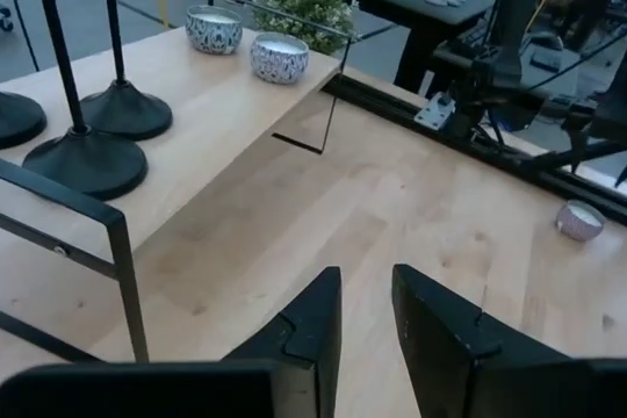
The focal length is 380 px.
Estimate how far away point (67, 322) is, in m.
0.312
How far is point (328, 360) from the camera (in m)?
0.071
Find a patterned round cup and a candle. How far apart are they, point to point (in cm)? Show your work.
Patterned round cup: at (214, 22), depth ≈ 39.8 cm
Candle: at (273, 45), depth ≈ 39.2 cm
Gap in the image plane ≈ 7.0 cm
Depth gap = 39.8 - 39.2 = 0.6 cm
Total distance = sqrt(gap in the image plane^2 + depth gap^2) = sqrt(7.0^2 + 0.6^2) = 7.0 cm
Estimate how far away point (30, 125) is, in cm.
25.1
